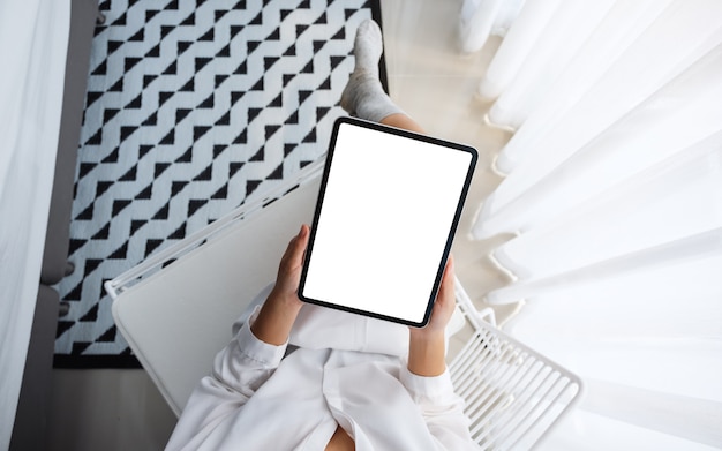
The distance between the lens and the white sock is 171 centimeters.
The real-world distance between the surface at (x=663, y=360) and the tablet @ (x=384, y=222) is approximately 53 centimeters.
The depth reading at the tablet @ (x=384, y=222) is 114 centimeters.
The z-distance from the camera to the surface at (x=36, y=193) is 160 centimeters.
